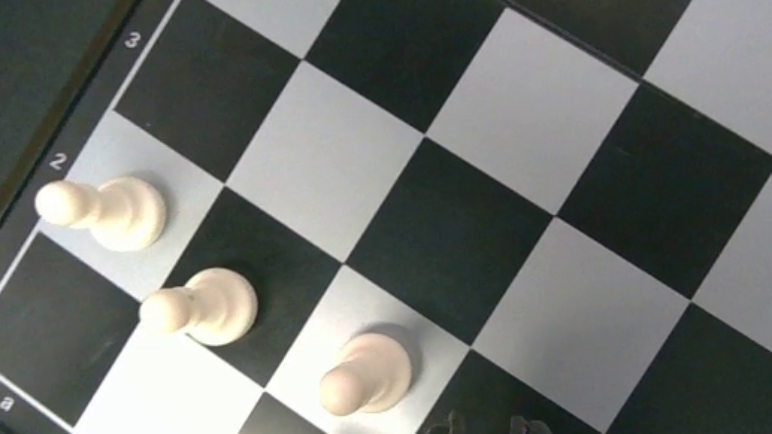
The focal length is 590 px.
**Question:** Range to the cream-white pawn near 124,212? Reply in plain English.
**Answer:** The range from the camera to the cream-white pawn near 124,212 is 11.6 centimetres.

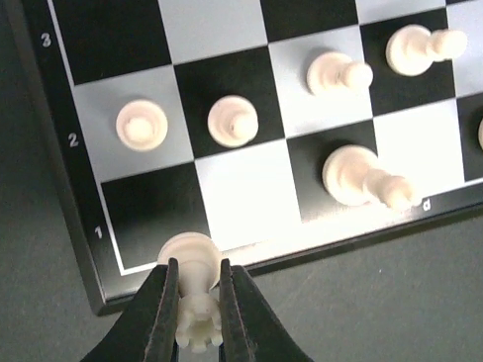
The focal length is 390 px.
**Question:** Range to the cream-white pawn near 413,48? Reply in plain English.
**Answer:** The range from the camera to the cream-white pawn near 413,48 is 12.2 centimetres.

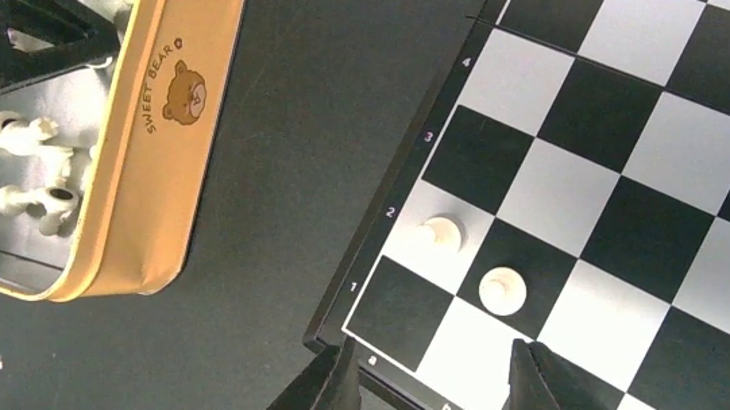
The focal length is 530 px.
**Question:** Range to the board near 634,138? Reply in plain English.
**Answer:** The range from the camera to the board near 634,138 is 17.7 centimetres.

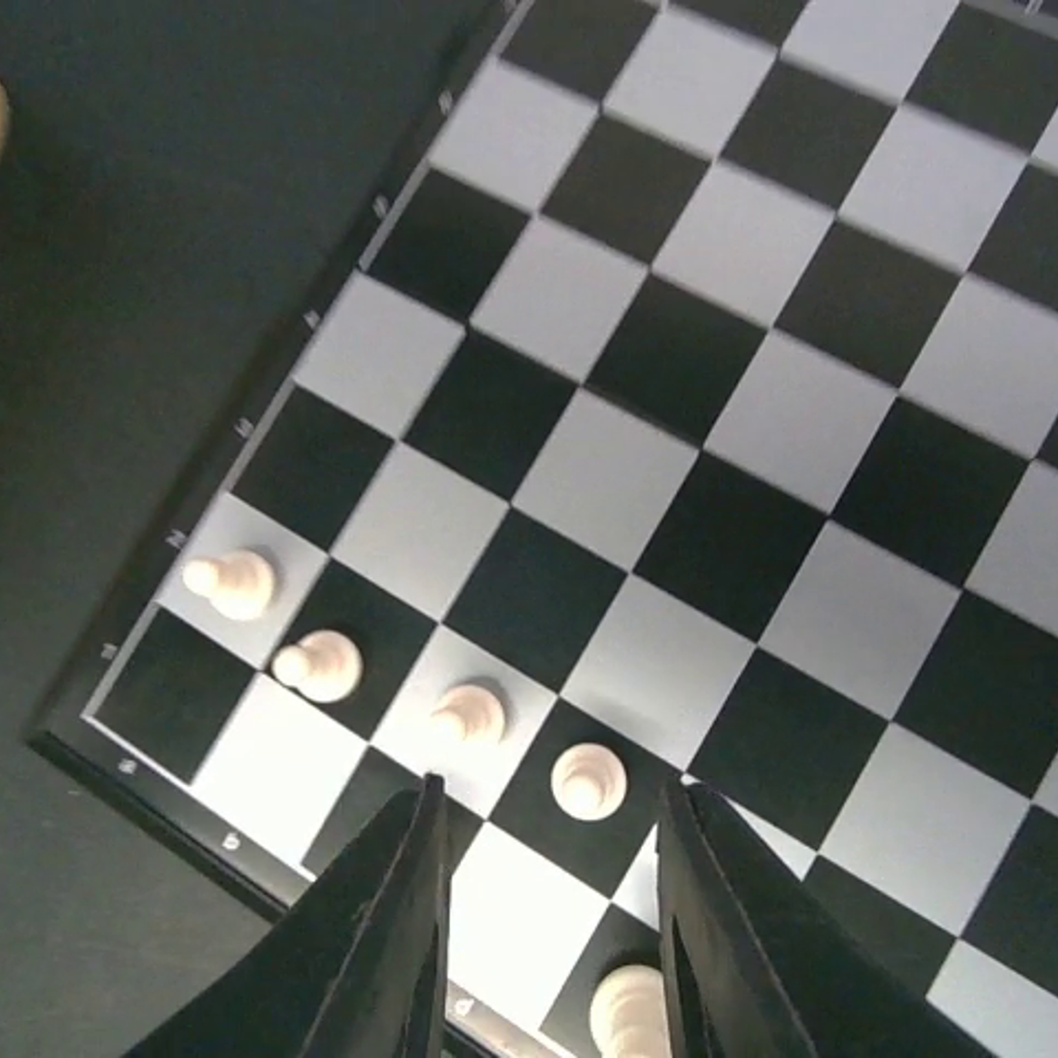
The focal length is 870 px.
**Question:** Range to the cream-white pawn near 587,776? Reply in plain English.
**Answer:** The range from the camera to the cream-white pawn near 587,776 is 17.1 centimetres.

